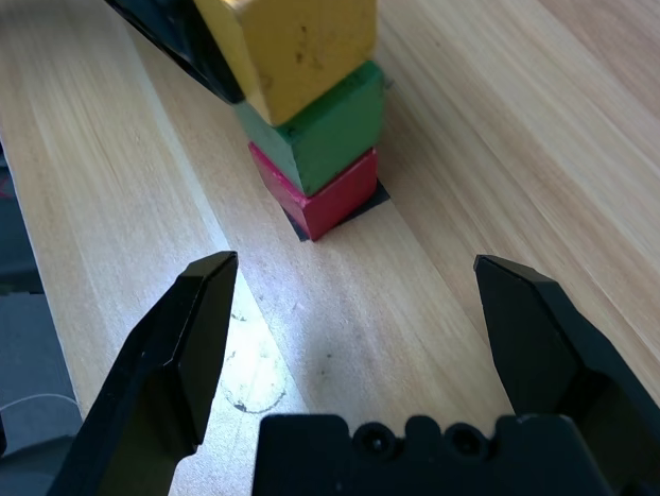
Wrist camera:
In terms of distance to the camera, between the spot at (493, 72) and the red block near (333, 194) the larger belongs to the spot at (493, 72).
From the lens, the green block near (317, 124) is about 13.1 cm away.
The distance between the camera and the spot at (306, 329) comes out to 18.5 cm.
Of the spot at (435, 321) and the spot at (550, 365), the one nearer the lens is the spot at (550, 365).
